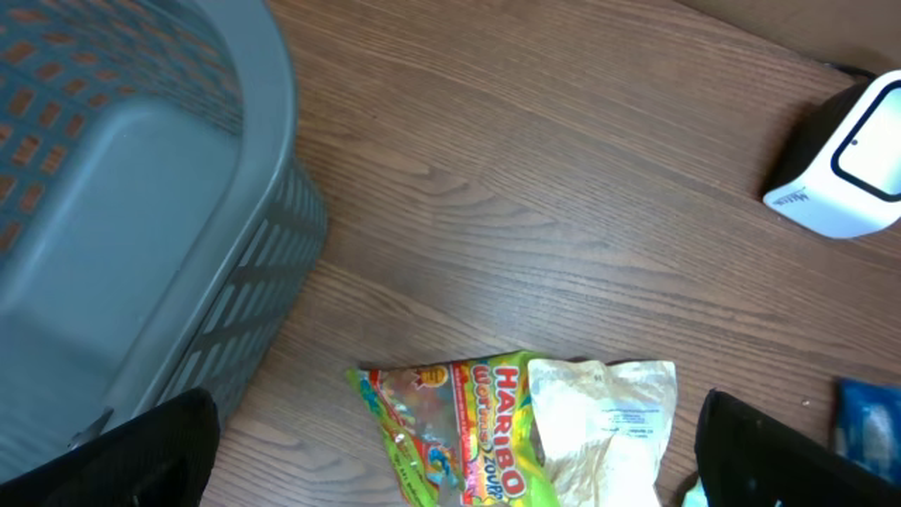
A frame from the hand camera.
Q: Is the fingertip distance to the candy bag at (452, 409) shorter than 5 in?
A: no
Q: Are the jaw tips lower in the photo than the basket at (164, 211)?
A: Yes.
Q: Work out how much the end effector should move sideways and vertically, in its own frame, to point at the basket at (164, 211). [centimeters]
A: The gripper should go 27.1 cm left and 7.7 cm down.
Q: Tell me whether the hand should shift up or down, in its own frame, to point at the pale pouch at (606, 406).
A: Shift down.
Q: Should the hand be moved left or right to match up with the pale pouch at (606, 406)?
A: Right!
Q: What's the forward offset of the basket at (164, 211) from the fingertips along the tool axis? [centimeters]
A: Approximately 32.7 cm.
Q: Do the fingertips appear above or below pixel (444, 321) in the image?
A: The fingertips appear below pixel (444, 321) in the image.
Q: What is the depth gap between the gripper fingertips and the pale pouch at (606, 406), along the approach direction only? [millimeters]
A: Something like 217 mm.
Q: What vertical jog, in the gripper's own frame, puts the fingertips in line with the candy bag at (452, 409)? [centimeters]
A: It's 22.0 cm down.
